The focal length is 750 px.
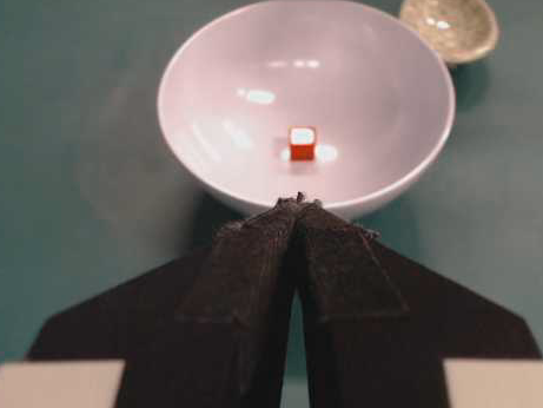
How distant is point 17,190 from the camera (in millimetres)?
313

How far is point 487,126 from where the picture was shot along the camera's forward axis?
32.5cm

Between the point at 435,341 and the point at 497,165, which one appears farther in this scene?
the point at 497,165

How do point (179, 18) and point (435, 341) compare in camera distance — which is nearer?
point (435, 341)

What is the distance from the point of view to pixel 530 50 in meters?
0.354

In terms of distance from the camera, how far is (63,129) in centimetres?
33.3

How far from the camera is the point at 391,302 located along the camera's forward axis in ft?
0.274

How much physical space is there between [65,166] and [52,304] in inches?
2.66

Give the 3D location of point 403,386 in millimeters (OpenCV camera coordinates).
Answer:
(12, 17, 71)

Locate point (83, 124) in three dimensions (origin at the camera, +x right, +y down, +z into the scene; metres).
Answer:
(-0.084, -0.035, 0.335)

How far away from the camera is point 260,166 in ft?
0.960

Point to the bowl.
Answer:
(224,71)

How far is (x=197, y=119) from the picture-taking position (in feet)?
0.906

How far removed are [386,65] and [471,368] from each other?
0.763 feet

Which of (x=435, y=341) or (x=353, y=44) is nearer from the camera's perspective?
(x=435, y=341)

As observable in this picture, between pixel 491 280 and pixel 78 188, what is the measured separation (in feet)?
0.555

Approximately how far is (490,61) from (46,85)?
208 mm

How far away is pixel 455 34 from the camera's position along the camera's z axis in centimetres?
35.5
